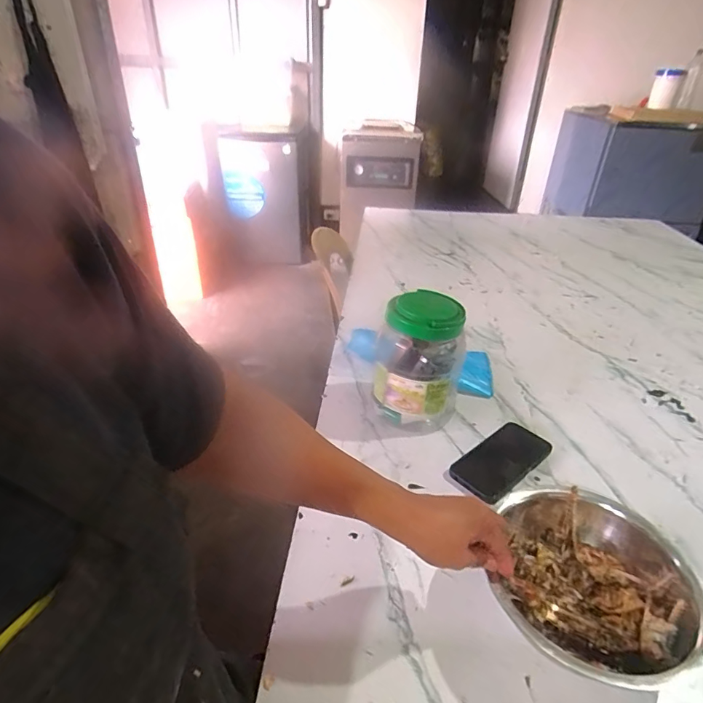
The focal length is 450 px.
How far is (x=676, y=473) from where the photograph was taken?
2.257ft

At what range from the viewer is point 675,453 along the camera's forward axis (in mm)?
725

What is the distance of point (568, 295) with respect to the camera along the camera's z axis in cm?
126.7

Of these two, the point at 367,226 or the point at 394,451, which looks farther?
the point at 367,226

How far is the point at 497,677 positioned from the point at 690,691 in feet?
0.594

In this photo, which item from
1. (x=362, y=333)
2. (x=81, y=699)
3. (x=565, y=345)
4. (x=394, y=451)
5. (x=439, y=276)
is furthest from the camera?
(x=439, y=276)

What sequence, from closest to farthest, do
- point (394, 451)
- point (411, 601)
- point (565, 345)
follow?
point (411, 601) < point (394, 451) < point (565, 345)

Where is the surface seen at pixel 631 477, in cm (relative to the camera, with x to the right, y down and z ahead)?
(41.4, 18.7, 67.2)

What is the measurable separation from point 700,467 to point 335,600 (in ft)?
1.964

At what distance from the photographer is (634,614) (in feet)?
1.578

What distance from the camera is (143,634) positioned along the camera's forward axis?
14.8cm

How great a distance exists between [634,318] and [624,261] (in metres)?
0.498

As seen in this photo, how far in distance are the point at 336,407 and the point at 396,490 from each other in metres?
0.377

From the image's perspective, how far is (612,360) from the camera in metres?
0.960

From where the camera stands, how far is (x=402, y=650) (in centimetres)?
46.3

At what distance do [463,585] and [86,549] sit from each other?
484 millimetres

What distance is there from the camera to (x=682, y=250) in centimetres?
167.5

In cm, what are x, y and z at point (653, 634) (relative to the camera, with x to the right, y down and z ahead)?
(29.9, 28.1, 45.0)

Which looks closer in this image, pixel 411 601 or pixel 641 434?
pixel 411 601

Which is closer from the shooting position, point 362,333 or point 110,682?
point 110,682

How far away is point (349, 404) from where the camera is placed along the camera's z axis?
0.803m

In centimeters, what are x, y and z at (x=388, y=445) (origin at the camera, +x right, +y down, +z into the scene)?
(5.8, 14.8, 71.4)

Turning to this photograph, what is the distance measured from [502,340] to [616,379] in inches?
9.25
